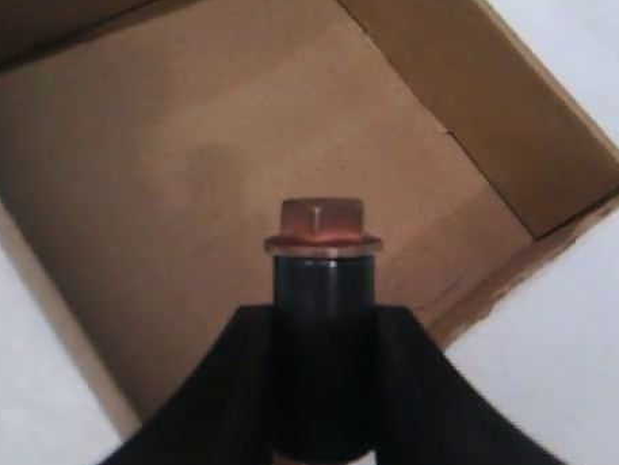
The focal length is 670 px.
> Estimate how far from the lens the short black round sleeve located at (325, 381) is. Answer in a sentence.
Its depth is about 10.8 centimetres.
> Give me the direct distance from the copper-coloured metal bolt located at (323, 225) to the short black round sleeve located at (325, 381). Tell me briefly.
Roughly 2.5 centimetres in a straight line.
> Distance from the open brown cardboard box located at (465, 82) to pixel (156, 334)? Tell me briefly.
Roughly 12.0 centimetres.
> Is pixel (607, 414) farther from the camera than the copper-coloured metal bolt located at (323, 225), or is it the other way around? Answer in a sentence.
Pixel (607, 414) is the more distant one.
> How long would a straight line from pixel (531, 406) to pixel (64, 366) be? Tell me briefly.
approx 13.3 centimetres
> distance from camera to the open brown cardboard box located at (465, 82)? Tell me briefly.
20.8 centimetres, roughly.
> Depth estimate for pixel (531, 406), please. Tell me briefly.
Estimated at 20.4 centimetres.
